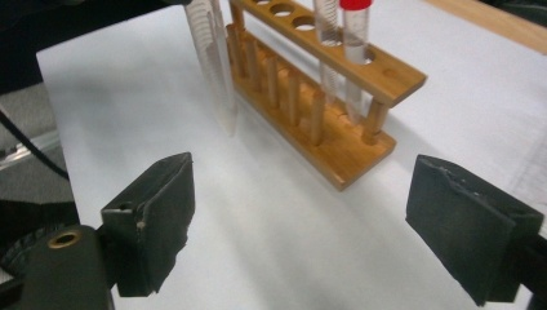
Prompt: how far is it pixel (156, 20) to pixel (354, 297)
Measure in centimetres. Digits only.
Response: 44.3

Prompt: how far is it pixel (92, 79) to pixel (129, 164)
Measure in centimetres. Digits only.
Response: 15.7

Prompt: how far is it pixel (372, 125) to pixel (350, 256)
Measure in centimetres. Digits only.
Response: 10.3

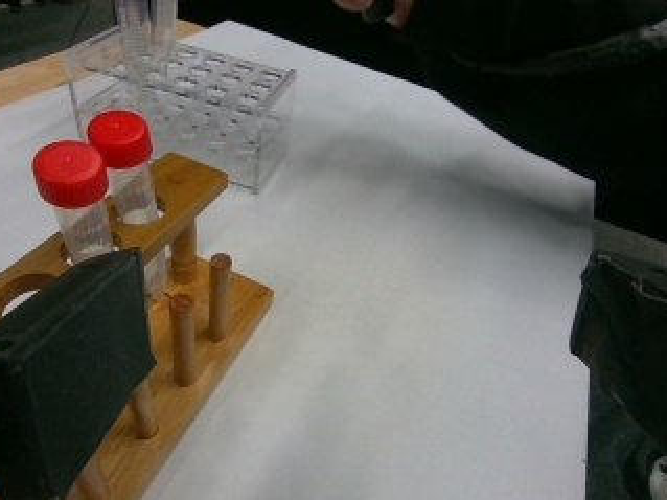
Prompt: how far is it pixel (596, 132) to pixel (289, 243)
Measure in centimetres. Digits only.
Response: 23.1

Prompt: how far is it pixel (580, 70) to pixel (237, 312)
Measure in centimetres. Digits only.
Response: 26.4

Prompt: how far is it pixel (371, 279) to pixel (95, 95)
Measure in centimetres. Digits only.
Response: 24.8

